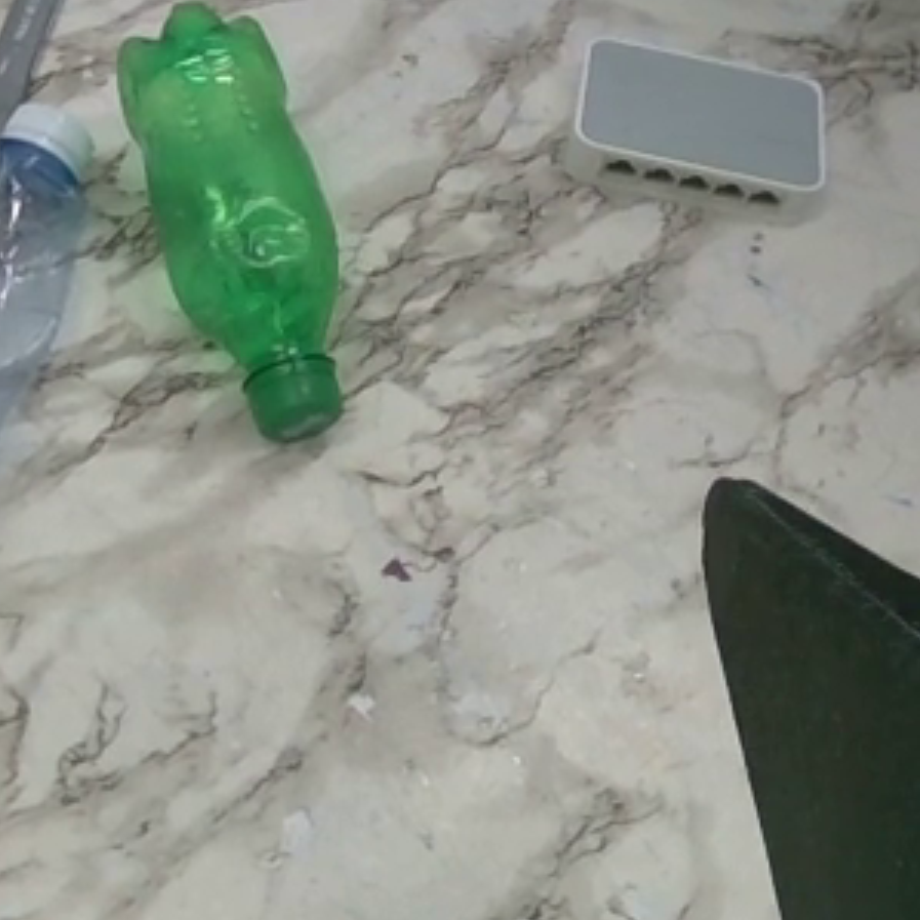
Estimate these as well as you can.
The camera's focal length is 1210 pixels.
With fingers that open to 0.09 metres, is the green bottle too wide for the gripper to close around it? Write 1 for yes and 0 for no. 0
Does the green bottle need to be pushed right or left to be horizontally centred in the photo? right
